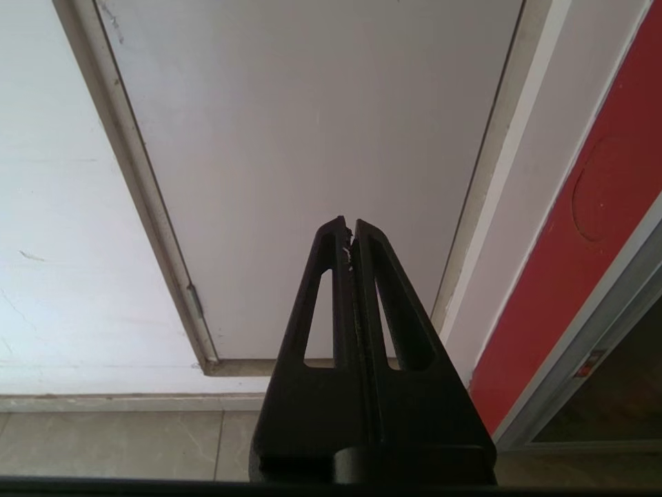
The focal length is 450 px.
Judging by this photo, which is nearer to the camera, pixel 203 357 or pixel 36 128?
pixel 36 128

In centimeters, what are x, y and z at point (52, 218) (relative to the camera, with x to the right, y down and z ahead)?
(-40.9, -4.4, 63.3)

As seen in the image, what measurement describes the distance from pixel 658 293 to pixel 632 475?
0.607 m

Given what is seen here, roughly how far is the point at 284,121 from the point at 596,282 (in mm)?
435

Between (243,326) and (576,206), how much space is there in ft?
2.004

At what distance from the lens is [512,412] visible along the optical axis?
79.3 centimetres

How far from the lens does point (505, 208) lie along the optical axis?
2.176 ft

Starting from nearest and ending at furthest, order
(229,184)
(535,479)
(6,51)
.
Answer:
(6,51) → (229,184) → (535,479)

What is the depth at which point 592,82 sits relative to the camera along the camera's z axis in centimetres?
53.1

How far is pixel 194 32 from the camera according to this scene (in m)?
0.492

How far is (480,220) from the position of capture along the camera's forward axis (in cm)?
70.7

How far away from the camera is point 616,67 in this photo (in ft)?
1.701

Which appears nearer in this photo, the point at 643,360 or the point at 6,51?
the point at 6,51

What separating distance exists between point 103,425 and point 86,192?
25.47 inches

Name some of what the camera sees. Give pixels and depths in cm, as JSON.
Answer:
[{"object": "floor", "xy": [74, 441], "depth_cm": 96.8}]

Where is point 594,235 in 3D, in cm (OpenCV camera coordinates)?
(32.1, -1.5, 56.4)

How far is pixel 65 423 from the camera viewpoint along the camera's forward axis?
3.268ft

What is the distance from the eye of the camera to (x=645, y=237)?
1.589 feet
